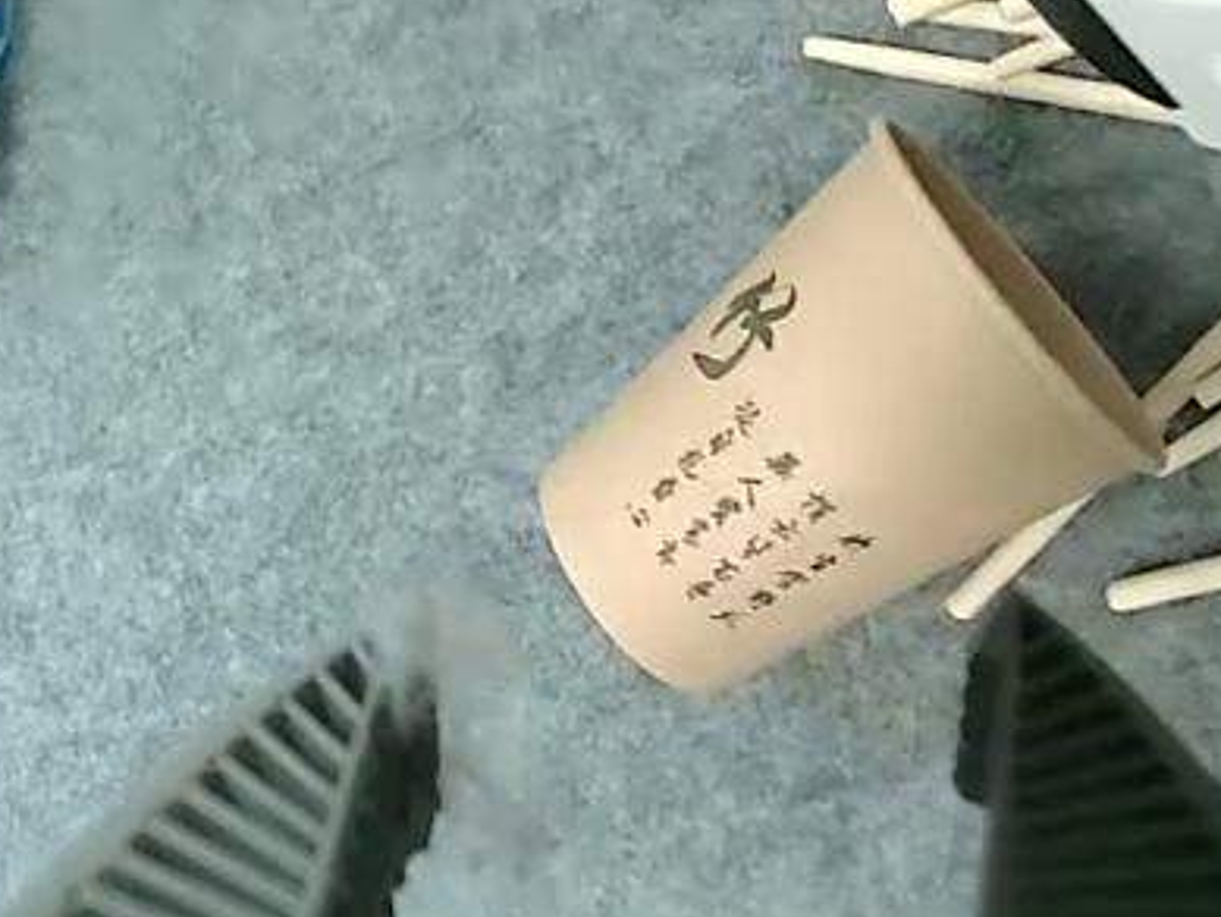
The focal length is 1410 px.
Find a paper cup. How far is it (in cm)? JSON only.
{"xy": [886, 400], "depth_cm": 21.3}
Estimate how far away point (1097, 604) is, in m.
0.255
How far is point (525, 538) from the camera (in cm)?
31.3
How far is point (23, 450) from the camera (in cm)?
39.7
